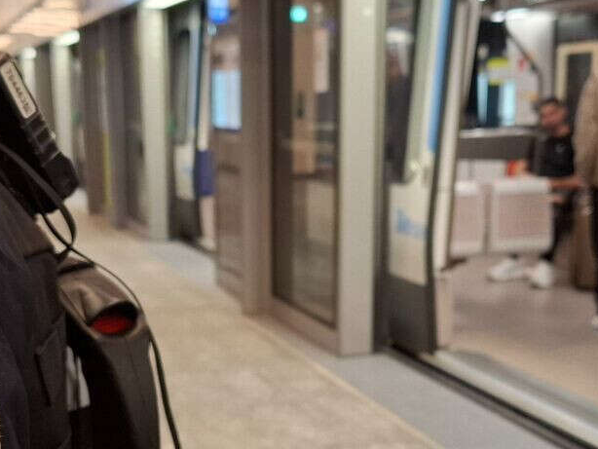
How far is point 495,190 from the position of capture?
23.4 ft

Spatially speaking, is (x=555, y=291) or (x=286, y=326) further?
(x=555, y=291)

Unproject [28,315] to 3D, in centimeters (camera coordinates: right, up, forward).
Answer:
(-19, -6, 66)

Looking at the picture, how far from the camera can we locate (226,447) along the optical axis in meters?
3.63

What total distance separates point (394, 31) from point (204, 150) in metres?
4.20

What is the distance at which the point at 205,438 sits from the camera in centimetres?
373

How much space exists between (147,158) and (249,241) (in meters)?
3.51

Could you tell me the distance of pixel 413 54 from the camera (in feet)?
15.5

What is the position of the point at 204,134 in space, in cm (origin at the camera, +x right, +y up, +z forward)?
(-86, 80, 877)

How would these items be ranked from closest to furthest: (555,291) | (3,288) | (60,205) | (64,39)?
(3,288)
(60,205)
(555,291)
(64,39)

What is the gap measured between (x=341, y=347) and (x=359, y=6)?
1711 mm

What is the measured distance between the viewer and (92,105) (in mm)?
10615

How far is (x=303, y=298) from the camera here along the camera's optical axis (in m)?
5.55

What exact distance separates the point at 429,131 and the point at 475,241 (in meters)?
2.62

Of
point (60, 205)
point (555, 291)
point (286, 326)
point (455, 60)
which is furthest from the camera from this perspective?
point (555, 291)

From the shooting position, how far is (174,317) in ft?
19.7

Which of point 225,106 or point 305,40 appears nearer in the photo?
point 305,40

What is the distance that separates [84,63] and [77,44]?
5.16 feet

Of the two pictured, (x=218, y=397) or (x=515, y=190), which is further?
(x=515, y=190)

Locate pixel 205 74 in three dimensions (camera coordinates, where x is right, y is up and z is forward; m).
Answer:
(-0.83, 1.33, 8.66)

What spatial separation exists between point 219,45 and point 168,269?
1865 mm

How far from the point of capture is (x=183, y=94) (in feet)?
29.6

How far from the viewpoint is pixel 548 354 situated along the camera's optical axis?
16.5 ft
